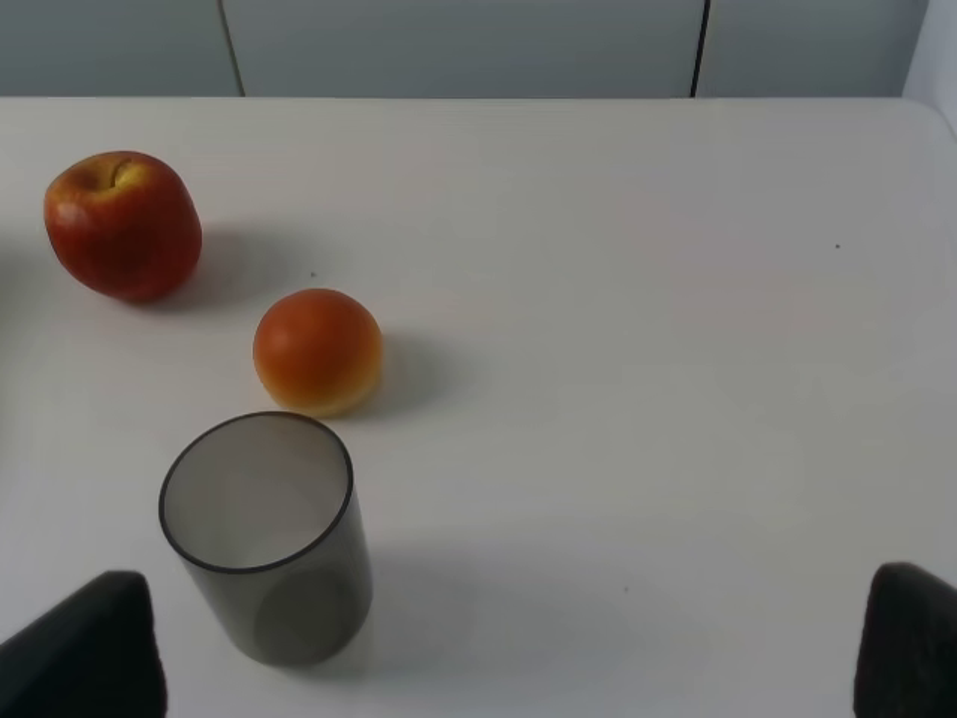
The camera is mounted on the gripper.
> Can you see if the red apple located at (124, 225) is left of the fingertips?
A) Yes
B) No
A)
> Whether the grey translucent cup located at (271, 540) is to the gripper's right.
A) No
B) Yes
A)
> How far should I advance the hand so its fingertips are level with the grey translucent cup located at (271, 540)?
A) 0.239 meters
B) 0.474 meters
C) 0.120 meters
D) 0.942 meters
A)
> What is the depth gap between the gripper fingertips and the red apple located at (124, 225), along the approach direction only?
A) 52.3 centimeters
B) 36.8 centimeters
B)
